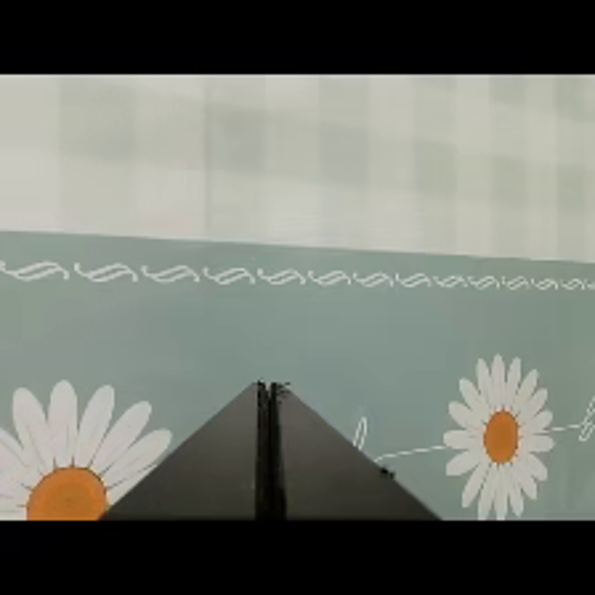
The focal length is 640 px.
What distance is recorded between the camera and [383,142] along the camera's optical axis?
41.4 cm

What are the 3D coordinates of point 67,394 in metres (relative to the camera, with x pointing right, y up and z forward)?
(-0.102, -0.042, 0.310)

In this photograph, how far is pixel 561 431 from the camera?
50.3 cm

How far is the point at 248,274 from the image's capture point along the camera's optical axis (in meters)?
0.36

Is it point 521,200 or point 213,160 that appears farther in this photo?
point 521,200

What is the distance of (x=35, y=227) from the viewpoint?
0.998 feet

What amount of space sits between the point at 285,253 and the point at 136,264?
0.09 meters

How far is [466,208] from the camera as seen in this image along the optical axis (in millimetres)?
454

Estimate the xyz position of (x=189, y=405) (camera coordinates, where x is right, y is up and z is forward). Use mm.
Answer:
(-47, -52, 343)

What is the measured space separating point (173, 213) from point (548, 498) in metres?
0.36

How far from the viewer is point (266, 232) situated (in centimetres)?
37.0

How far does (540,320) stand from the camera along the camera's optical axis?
1.620 ft

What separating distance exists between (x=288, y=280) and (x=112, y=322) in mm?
107

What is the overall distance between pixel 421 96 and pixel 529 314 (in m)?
0.18

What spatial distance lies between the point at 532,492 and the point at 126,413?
0.33 m

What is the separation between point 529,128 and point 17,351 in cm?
40.1

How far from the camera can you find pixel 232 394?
1.169 ft

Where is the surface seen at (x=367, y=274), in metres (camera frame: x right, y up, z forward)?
(0.058, 0.021, 0.408)

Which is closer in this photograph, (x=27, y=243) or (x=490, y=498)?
(x=27, y=243)

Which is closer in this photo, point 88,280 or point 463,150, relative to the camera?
point 88,280

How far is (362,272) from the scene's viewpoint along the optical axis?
1.331ft
